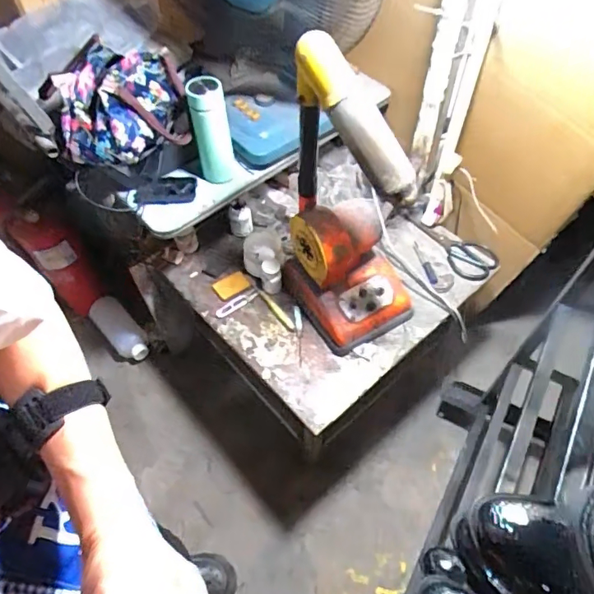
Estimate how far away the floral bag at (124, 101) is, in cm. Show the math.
Opposite edges: (38, 101), (185, 101)
True span ≈ 26.5 cm
Span in the image = 185 − 38 = 147 px
Focal length ≈ 490 px
Distance from the camera = focal length × true span / span in the image = 490 × 26.5 / 147 = 88.3 cm
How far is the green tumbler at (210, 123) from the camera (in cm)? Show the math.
Opposite edges: (201, 75), (223, 183)
True span ≈ 20.7 cm
Span in the image = √((223 − 201)² + (183 − 75)²) = 110 px
Distance from the camera = focal length × true span / span in the image = 490 × 20.7 / 110 = 92.2 cm
